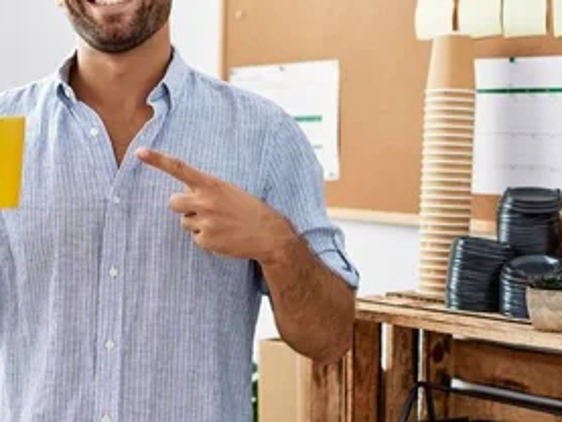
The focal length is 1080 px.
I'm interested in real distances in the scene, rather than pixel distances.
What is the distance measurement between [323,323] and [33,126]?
444 mm

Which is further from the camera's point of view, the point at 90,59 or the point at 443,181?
the point at 443,181

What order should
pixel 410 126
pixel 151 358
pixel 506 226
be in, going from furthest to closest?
1. pixel 410 126
2. pixel 506 226
3. pixel 151 358

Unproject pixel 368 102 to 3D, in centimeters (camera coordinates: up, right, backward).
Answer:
(21, 17, -211)

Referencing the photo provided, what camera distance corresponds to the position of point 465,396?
1940 mm

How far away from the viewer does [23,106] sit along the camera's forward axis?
139cm

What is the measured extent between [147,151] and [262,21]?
1.27 metres

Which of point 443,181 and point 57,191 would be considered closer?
point 57,191

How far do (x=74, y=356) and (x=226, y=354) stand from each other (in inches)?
7.3

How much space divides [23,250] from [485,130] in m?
0.93

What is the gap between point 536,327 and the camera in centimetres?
152

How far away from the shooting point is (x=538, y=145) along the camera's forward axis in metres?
1.84

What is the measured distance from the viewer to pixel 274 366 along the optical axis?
1.90m

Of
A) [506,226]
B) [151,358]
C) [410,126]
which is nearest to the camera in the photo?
[151,358]

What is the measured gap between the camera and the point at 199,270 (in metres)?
1.29

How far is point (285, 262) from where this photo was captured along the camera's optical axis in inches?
47.2

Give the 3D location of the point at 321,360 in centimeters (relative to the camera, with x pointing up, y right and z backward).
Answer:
(-19, 5, -140)

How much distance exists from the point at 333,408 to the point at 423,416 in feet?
0.84

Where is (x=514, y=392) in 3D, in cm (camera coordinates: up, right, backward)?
(-31, 40, -187)

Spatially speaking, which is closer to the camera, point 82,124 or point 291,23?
point 82,124

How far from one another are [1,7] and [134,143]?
133 cm

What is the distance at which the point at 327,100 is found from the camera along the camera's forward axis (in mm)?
2188

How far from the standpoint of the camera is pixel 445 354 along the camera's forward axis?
1969mm
